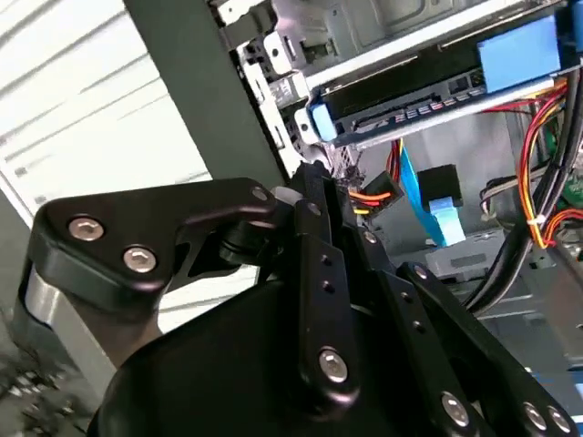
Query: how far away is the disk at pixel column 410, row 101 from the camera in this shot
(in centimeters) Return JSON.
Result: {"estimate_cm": 16}
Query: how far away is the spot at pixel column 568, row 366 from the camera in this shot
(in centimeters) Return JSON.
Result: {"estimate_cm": 19}
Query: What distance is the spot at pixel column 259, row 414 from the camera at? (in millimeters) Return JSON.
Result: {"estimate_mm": 58}
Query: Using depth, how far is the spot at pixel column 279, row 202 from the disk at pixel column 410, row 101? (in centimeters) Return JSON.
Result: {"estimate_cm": 9}
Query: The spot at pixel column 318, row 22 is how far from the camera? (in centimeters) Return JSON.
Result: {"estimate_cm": 25}
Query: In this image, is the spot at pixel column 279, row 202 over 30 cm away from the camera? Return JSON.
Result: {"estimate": false}
